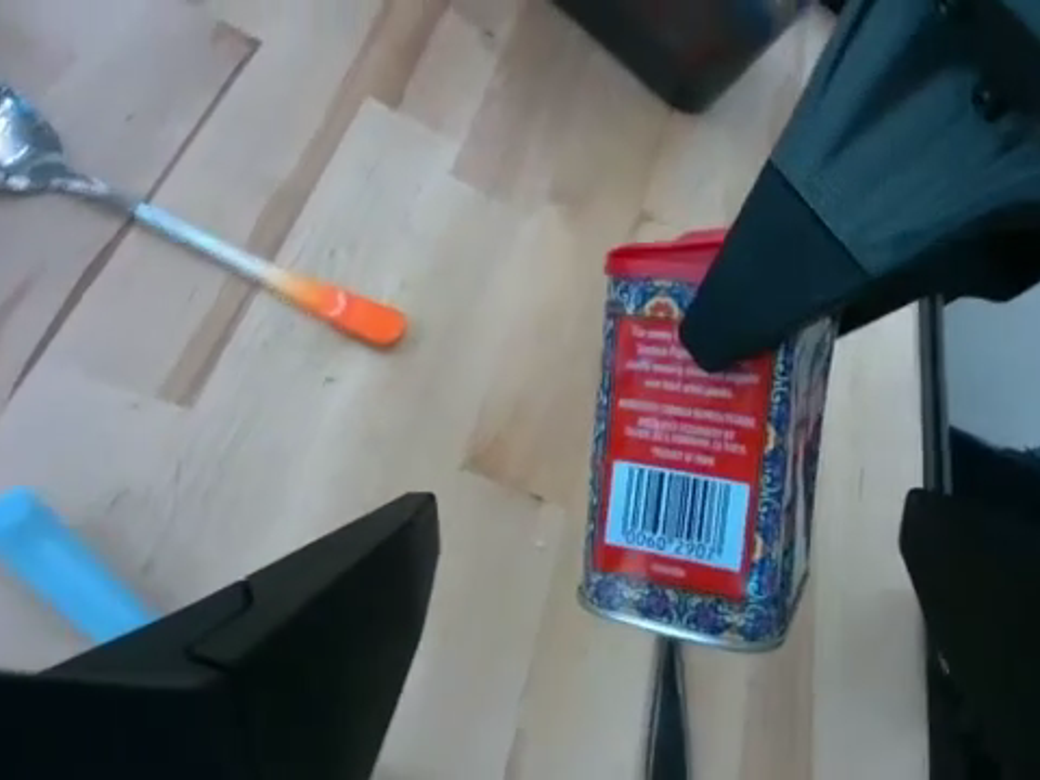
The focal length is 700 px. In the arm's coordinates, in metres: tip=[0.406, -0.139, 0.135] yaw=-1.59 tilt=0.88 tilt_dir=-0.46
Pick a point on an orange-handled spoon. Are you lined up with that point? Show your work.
Orange-handled spoon: at (150, 217)
Spot straight below the gripper: (435, 620)
Gap right in the image ≈ -0.111 m
Gap up in the image ≈ 0.124 m
Image right, in the arm's axes = (cos(yaw), sin(yaw)) = (cos(-1.59), sin(-1.59)) = (-0.019, -1.000)
Image up, in the arm's axes = (-sin(yaw), cos(yaw)) = (1.000, -0.019)
Move = gap right × image right + gap up × image up = -0.111 × (-0.019, -1.000) + 0.124 × (1.000, -0.019) = (0.126, 0.109) m
Target = tip + move = (0.406, -0.139) + (0.126, 0.109) = (0.532, -0.030) m
Length of the move = √(0.126² + 0.109²) = 0.167 m
Lined up (within 0.02 m)? 0.167 ≥ 0.02, so no
